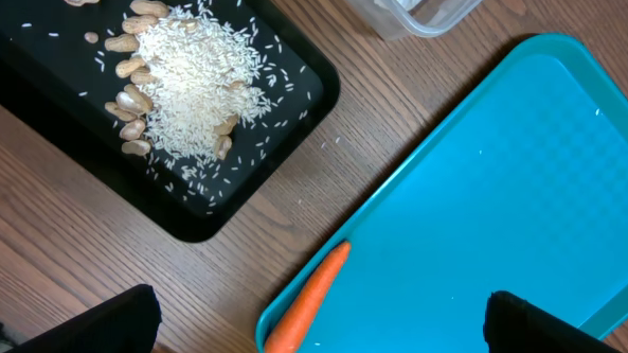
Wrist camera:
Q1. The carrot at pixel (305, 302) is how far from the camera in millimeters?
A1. Its depth is about 321 millimetres.

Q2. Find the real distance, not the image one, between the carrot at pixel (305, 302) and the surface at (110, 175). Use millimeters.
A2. 203 millimetres or so.

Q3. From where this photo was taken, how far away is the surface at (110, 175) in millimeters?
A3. It's roughly 288 millimetres from the lens.

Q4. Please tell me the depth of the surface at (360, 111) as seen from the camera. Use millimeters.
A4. Around 307 millimetres.

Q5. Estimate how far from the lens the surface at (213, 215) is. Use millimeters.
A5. It's roughly 319 millimetres from the lens.

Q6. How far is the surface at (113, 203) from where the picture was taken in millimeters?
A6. Somewhere near 313 millimetres.

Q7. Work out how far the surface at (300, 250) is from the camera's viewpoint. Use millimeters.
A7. The camera is 334 millimetres from the surface at (300, 250).

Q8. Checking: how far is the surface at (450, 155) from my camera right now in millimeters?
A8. Roughly 319 millimetres.

